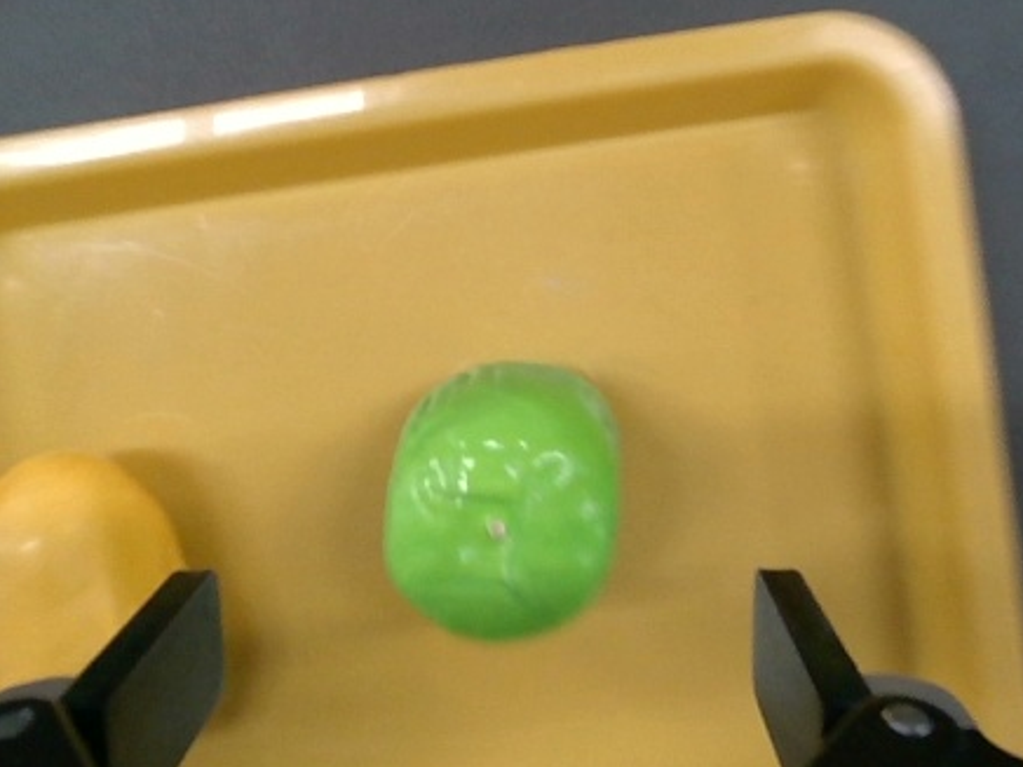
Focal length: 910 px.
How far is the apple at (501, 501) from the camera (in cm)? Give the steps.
Physical size ≈ 5.6 cm
Endpoints: (387, 492), (618, 511)
Apparent size = sqrt((618 - 387)^2 + (511 - 492)^2) = 232 px
Distance = focal length * physical size / apparent size = 910 * 5.6 / 232 = 22.0 cm
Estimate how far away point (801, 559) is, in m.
0.283
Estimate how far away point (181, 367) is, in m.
0.284
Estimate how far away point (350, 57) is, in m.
0.283
